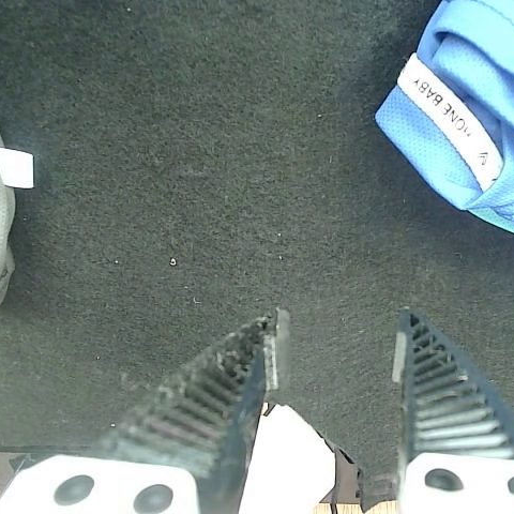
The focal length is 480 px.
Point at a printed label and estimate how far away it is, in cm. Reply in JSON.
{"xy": [424, 88], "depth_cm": 16.4}
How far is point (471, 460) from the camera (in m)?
0.079
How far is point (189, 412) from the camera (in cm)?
9.4
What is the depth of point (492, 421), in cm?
8.9
